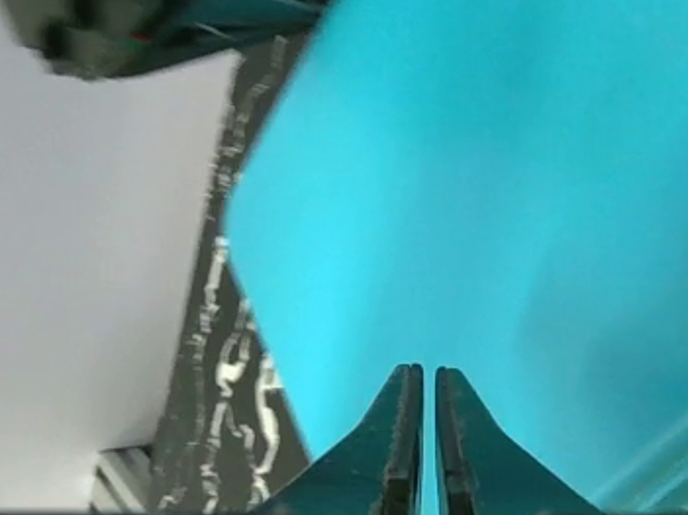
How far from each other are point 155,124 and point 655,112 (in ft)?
1.234

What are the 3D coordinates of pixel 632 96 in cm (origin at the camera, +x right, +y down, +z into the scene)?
(6.4, -3.6, 16.5)

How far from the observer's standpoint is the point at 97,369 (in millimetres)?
530

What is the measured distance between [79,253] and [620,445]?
0.402 m

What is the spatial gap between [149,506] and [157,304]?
0.432 ft

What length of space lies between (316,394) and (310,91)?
0.332 feet

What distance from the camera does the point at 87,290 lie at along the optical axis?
506 mm

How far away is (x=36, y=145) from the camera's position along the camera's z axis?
0.458 meters

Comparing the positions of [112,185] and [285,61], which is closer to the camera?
[285,61]

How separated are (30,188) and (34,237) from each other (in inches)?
1.19

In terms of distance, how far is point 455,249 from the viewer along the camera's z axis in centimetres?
20.5

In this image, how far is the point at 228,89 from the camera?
446mm

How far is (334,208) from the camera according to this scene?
0.814 ft

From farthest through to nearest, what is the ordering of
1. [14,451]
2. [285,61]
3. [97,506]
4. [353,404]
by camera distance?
[97,506], [14,451], [285,61], [353,404]

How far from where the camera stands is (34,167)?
46.1 centimetres

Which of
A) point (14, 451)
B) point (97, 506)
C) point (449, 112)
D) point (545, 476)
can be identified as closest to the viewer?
point (545, 476)

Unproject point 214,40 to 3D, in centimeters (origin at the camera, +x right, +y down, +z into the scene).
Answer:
(-4.1, -7.0, 25.6)

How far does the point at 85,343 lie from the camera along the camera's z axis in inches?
20.44

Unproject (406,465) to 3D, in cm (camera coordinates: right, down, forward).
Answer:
(0.8, 2.6, 9.6)

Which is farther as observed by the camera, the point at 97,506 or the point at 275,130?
the point at 97,506

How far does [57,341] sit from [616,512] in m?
0.483

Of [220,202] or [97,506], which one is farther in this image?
[97,506]

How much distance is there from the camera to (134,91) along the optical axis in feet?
1.551
